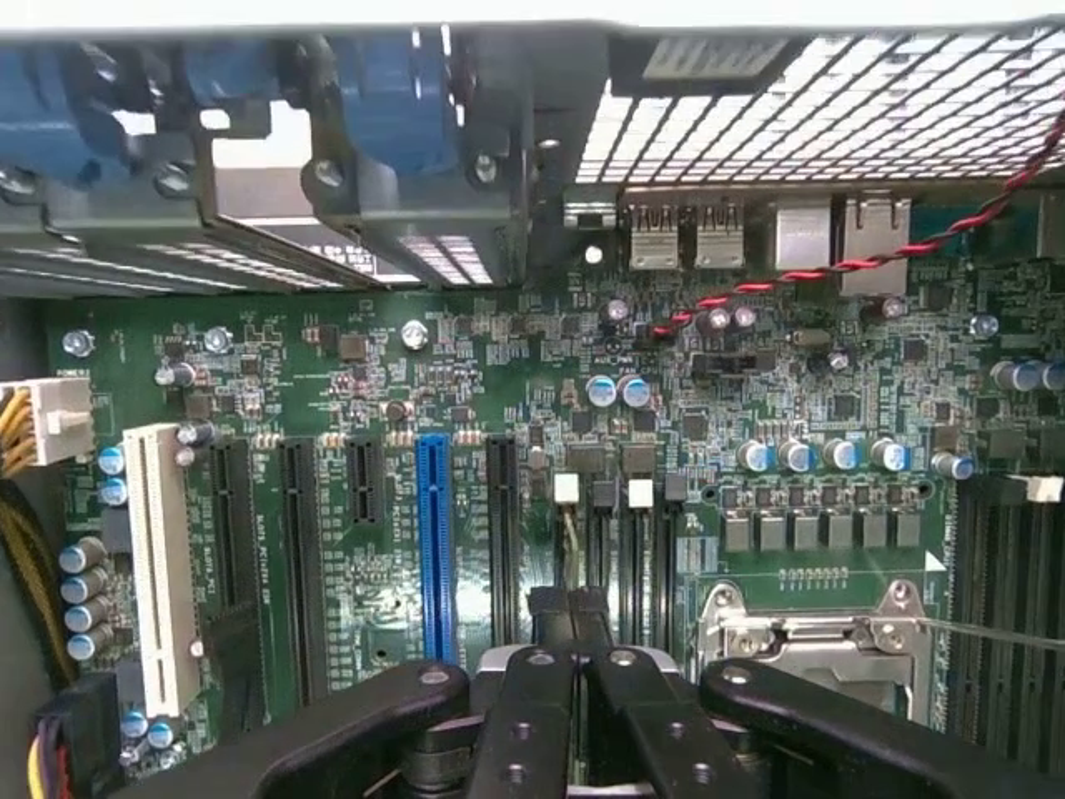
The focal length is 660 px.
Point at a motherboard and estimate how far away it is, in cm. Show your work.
Location: (386, 461)
Edges: (107, 551), (1051, 465)
Size in the image = sqrt((1051 - 107)^2 + (551 - 465)^2) = 948 px
Real size ≈ 29.2 cm
Depth = focal length * real size / size in the image = 660 * 29.2 / 948 = 20.3 cm
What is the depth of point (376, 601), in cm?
20.4
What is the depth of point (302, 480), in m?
0.193
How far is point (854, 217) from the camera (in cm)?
16.5
